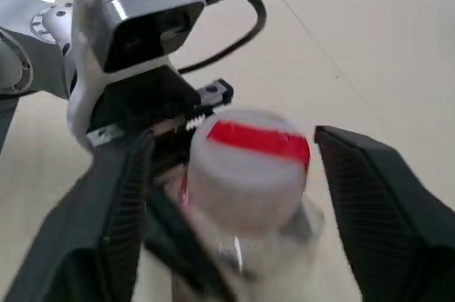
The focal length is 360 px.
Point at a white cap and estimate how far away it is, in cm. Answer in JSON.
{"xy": [250, 190], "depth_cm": 10.1}
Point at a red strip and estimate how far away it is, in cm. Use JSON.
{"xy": [288, 145], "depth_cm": 11.1}
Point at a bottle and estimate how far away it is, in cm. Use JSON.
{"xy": [245, 208], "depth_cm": 10.3}
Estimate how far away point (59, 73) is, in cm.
23.0
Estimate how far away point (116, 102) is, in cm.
15.9
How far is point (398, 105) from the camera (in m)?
0.399
